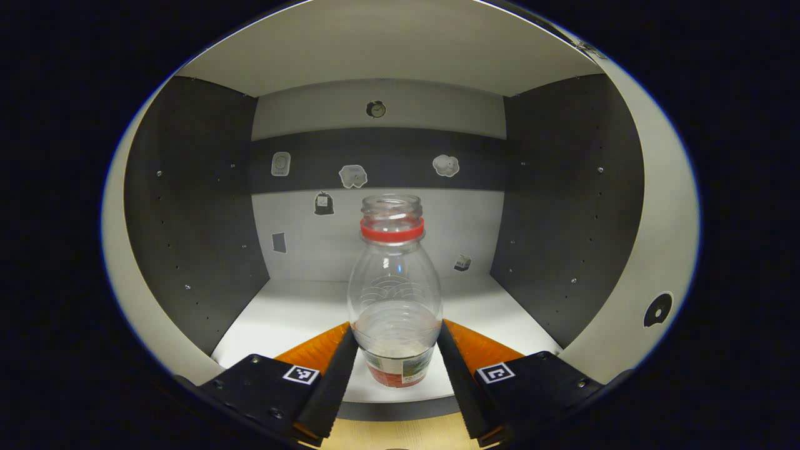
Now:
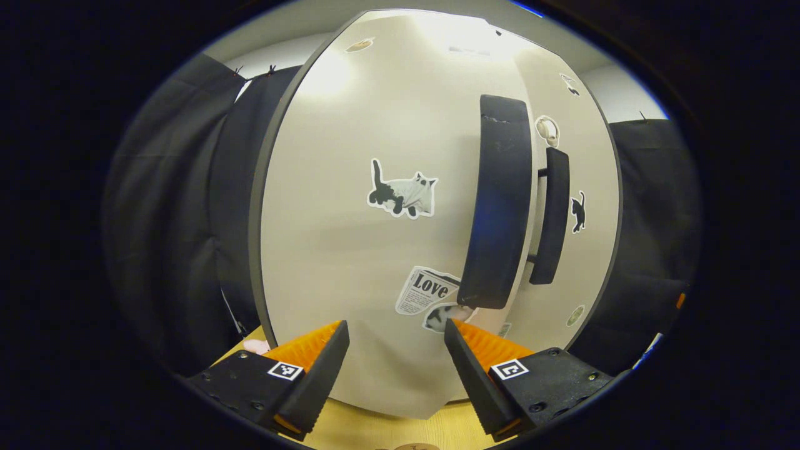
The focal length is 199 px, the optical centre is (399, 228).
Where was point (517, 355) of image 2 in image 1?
on the gripper
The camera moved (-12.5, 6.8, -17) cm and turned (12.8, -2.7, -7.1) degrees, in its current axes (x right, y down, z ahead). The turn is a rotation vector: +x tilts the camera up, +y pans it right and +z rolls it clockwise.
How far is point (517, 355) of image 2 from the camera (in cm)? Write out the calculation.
Same point in image 1: it moves with the camera, so can't triangulate
Depth ≈ 7.4 cm
